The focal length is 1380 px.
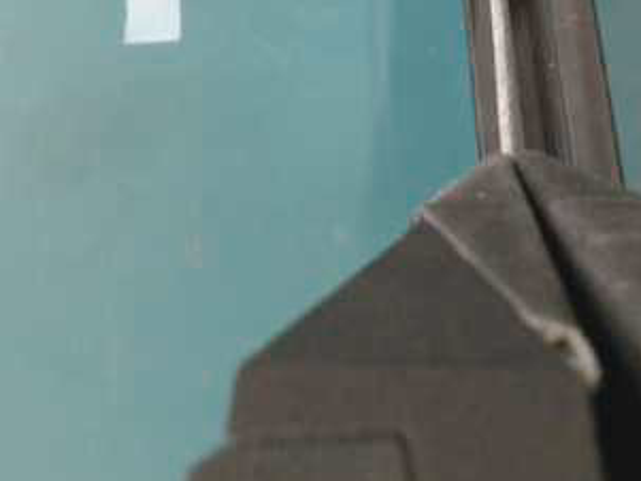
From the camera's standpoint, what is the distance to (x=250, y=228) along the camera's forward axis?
23.9 centimetres

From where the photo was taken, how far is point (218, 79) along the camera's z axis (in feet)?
0.84

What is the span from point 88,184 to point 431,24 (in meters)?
0.07

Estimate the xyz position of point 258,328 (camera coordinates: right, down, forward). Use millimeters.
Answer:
(-10, 14, 230)

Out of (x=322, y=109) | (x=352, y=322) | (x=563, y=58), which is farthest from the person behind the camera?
(x=322, y=109)

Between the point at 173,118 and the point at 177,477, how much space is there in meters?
0.07

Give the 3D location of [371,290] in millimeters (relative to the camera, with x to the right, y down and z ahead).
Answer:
(4, 4, 103)

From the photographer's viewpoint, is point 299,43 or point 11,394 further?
point 299,43

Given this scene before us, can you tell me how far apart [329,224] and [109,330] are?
41 millimetres

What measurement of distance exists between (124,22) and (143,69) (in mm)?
12

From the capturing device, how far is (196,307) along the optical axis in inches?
9.18

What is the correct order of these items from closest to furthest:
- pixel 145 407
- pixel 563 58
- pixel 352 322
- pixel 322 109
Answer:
1. pixel 352 322
2. pixel 563 58
3. pixel 145 407
4. pixel 322 109

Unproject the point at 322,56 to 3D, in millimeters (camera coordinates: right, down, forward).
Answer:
(0, -34, 255)

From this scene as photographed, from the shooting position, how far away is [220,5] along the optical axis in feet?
0.86

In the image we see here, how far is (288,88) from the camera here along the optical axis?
252 millimetres

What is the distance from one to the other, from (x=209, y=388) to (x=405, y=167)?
0.05 m

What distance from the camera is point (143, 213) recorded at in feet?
0.80

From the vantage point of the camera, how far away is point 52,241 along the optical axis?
0.799 feet

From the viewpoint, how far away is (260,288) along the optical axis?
0.23 m

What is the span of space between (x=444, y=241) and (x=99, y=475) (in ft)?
0.39

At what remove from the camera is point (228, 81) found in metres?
0.26

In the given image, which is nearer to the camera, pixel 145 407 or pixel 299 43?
pixel 145 407
